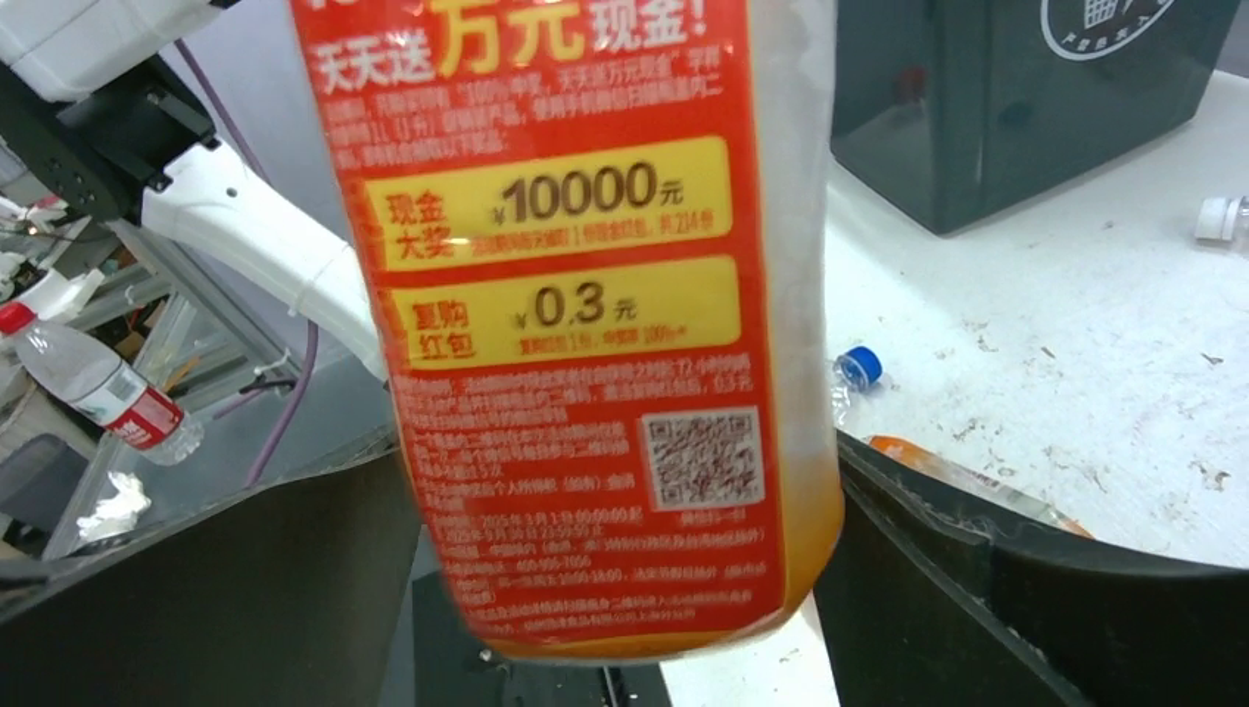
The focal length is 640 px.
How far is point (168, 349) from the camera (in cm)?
96.7
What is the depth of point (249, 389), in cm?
76.3
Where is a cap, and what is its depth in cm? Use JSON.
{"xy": [860, 367], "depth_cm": 48.4}
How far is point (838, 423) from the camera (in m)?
0.48
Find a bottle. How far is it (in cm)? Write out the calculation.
Location: (75, 367)
Endpoints: (77, 408), (115, 352)
Apparent size = √((115 - 77)² + (408 - 352)²) = 68 px
Real size ≈ 6.6 cm
Depth = focal length × real size / apparent size = 640 × 6.6 / 68 = 62.1 cm
